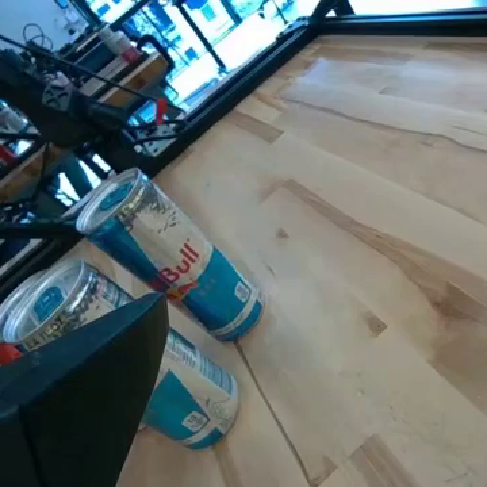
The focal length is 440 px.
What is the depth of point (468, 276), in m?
0.26
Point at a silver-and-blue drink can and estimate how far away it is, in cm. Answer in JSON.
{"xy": [133, 222], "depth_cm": 25.6}
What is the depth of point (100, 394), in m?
0.08
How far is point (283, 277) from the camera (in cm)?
35.2
